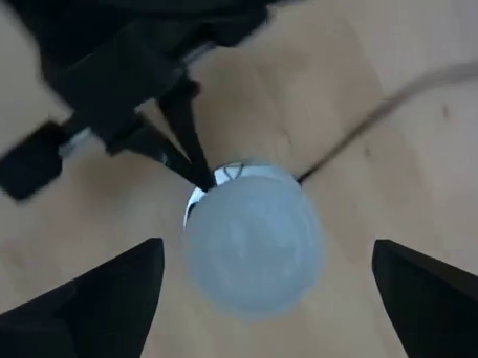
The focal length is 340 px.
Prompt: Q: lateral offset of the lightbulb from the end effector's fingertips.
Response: Left 5 mm

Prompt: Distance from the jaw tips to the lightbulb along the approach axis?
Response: 17 mm

